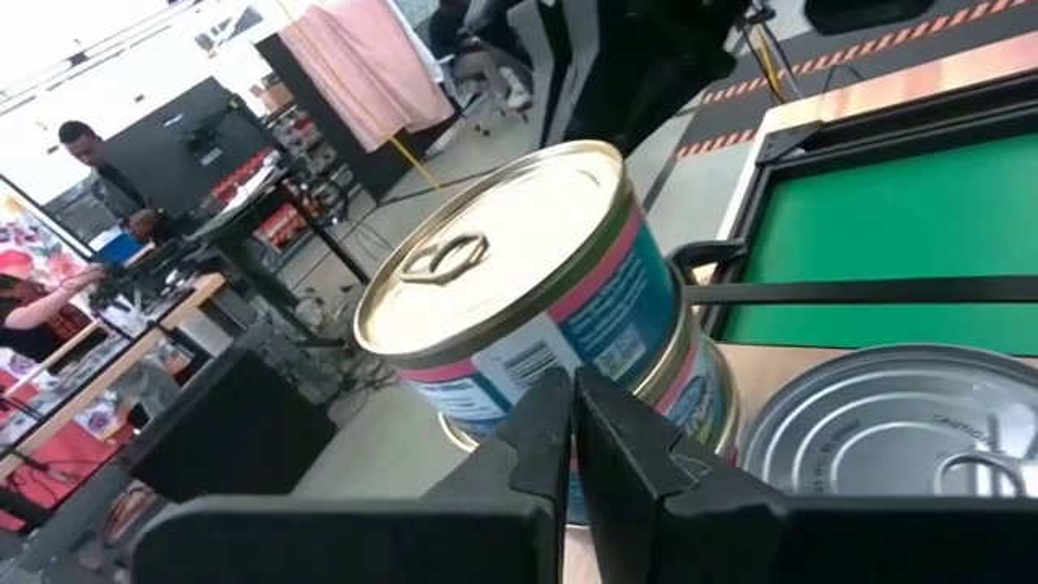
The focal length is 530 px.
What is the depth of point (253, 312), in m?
2.61
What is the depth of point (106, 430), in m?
3.46
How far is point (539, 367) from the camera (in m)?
0.12
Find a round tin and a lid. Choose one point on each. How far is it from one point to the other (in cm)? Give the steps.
Round tin: at (521, 289), depth ≈ 11.1 cm
Lid: at (498, 237), depth ≈ 13.9 cm
Offset in the image plane ≈ 1.5 cm
Depth offset = 13.9 − 11.1 = 2.8 cm
Straight-line distance = √(offset in the image plane² + depth offset²) = √(1.5² + 2.8²) = 3.2 cm
